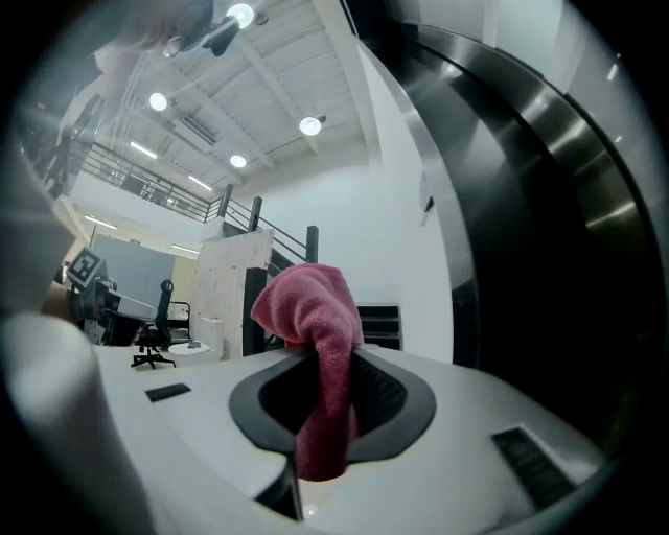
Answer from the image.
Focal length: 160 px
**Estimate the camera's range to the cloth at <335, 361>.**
~0.3 feet.

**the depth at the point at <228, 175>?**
~13.7 feet.

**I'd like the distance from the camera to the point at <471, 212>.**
~0.4 feet.

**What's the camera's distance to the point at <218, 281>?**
~5.8 feet.

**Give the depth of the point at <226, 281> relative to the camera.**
~5.6 feet.

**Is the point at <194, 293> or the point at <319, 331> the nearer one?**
The point at <319, 331>.

